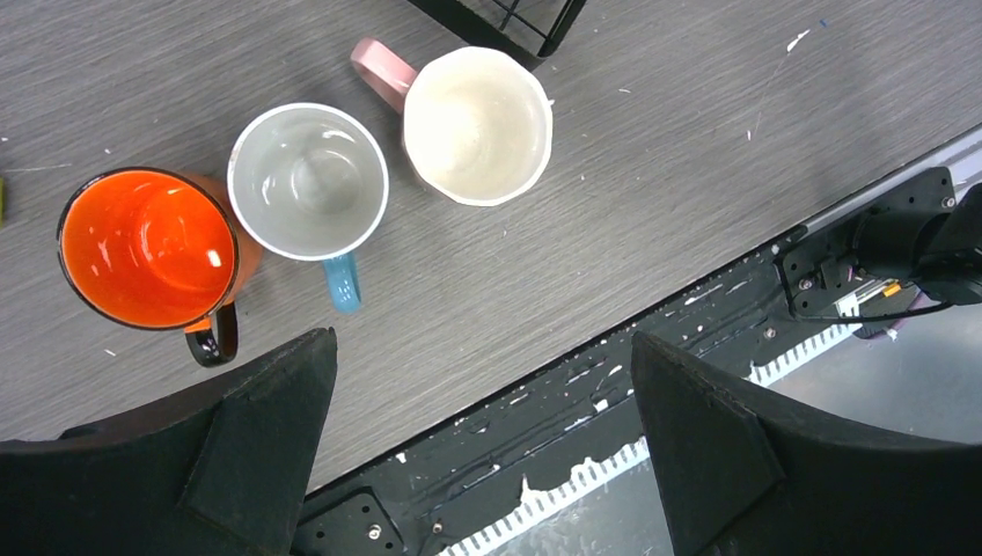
Given the orange cup at 158,251 and the light blue cup at 308,174, the object closer to the gripper's fingertips is the light blue cup.
In this image, the farther of the pink cup at 471,104 and the dish rack at 520,28 from the gripper's fingertips is the dish rack.
